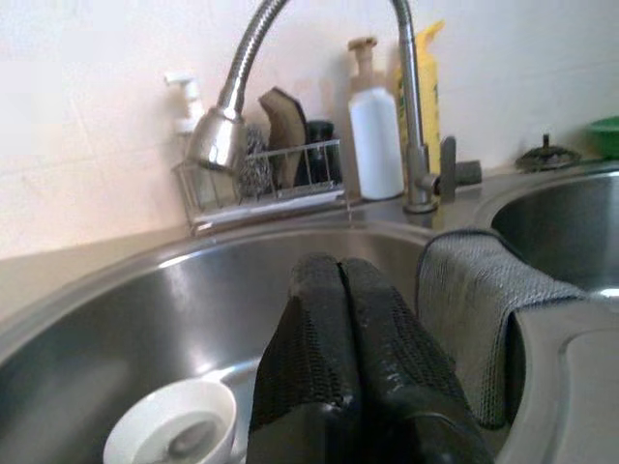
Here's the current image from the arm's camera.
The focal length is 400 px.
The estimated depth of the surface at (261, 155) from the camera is 44.7 cm.
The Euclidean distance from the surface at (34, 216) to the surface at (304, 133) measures 37.9 cm.
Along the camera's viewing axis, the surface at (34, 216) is 51.9 cm out.
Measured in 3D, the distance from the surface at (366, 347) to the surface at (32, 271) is 52.6 cm.
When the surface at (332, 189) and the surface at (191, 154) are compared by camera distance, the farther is the surface at (332, 189).
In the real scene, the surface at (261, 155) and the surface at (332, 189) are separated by 9.4 cm, point to point.
